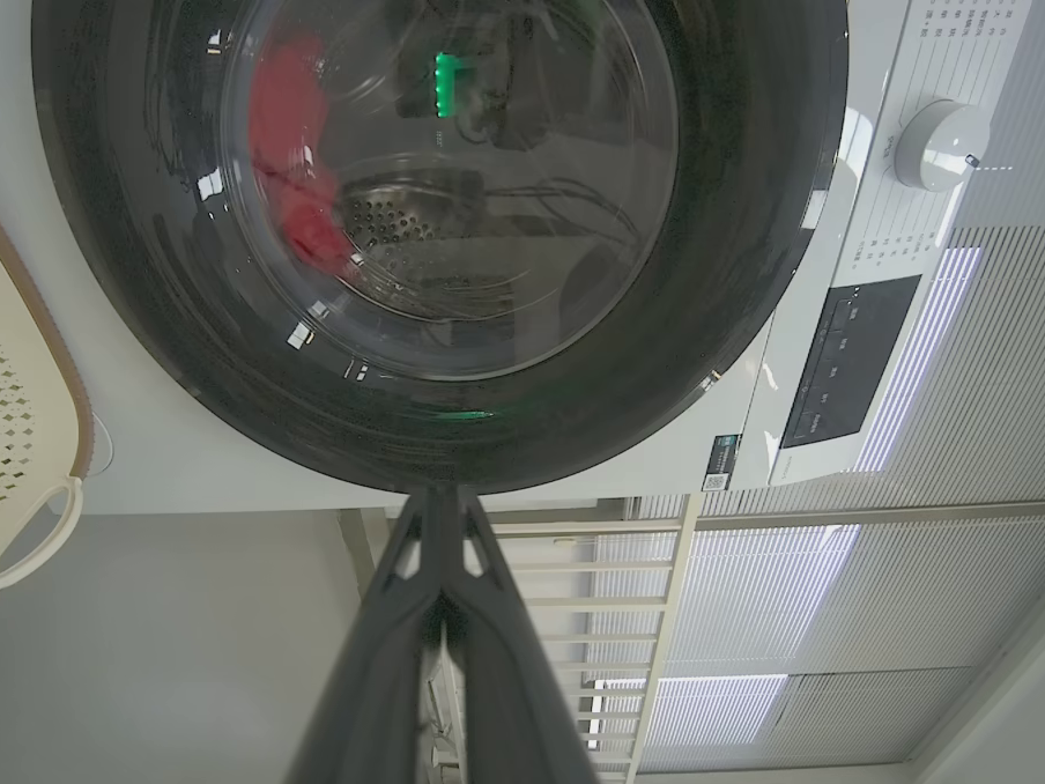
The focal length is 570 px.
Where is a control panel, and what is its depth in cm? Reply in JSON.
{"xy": [840, 357], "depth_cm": 46.2}
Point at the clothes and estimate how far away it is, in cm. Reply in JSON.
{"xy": [290, 115], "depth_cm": 39.8}
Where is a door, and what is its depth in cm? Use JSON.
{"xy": [758, 231], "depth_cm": 34.9}
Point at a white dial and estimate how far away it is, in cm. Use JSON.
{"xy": [933, 143], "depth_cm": 36.1}
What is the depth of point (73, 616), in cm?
59.9
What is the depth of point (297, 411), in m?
0.436
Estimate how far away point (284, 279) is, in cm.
43.4
